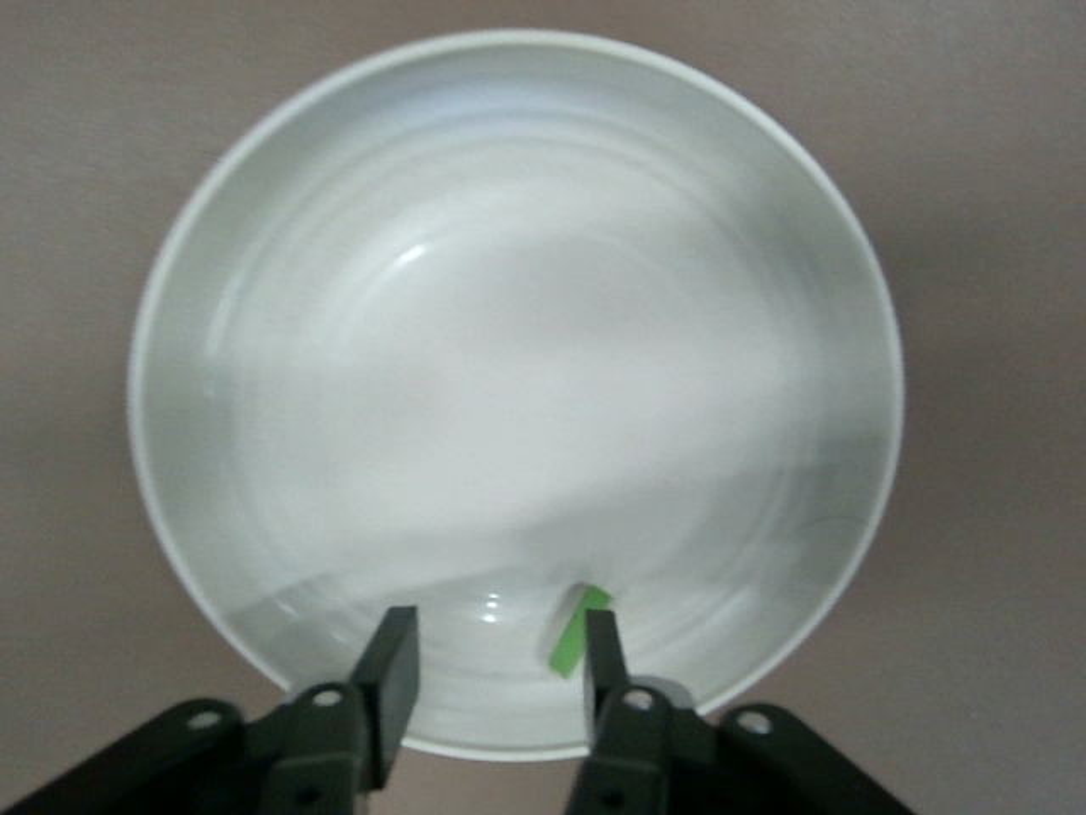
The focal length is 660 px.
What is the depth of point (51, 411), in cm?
18.6
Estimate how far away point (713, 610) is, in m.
0.202
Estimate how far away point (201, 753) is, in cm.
9.9
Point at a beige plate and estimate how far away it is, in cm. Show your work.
Location: (511, 306)
Opposite edges: (149, 517), (879, 270)
Size in the image = sqrt((879 - 149)**2 + (517 - 270)**2) = 771 px
Actual size ~ 19.4 cm
Distance from the camera = focal length * actual size / size in the image = 660 * 19.4 / 771 = 16.6 cm
